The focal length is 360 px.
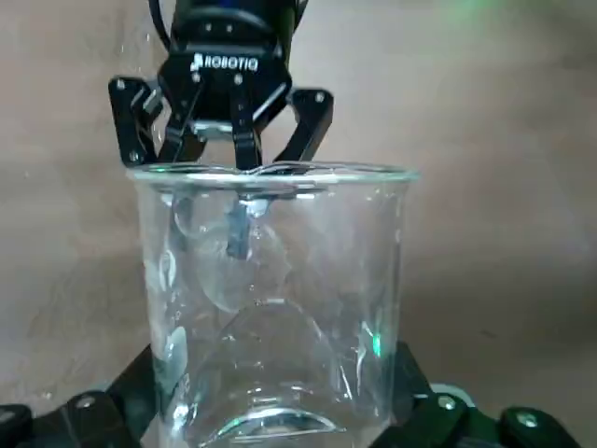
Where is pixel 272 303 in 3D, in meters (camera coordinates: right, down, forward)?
(-0.014, 0.038, 0.185)

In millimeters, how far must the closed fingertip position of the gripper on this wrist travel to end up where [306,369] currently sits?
31

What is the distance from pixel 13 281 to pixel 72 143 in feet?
0.486

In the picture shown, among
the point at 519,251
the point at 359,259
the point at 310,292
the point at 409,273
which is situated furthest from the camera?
the point at 519,251

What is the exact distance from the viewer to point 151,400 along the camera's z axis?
0.400 ft

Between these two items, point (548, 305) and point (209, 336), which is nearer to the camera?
point (209, 336)

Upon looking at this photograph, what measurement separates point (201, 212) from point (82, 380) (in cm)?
25.6

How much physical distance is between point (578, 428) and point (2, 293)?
1.887 feet

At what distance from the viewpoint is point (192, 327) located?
16.1cm

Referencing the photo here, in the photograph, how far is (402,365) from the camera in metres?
0.119

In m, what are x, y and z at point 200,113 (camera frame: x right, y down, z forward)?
(-0.059, -0.068, 0.211)

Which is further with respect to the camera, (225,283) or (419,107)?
(419,107)

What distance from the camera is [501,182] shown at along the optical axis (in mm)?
452

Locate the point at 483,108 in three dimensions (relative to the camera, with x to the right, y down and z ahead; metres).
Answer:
(0.248, -0.163, 0.486)

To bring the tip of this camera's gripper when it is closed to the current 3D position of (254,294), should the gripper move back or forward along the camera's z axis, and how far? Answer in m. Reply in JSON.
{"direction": "forward", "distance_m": 0.023}

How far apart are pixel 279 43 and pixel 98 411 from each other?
0.203 metres

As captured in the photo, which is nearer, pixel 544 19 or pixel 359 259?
pixel 359 259

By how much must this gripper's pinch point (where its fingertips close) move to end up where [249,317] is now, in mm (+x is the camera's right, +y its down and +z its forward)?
(-17, -7, 22)

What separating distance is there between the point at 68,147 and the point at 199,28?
0.811 feet

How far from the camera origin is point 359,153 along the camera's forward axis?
1.414ft

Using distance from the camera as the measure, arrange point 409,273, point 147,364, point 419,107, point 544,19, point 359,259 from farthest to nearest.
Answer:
point 544,19
point 419,107
point 409,273
point 359,259
point 147,364

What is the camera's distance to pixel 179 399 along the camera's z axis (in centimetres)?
15.1

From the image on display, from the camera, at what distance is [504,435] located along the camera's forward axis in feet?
0.297

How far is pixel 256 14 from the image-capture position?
0.679 feet

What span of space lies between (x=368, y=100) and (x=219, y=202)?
0.359m

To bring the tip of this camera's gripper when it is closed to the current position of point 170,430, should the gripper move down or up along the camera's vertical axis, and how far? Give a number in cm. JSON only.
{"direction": "down", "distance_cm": 3.3}

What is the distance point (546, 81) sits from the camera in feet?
1.713
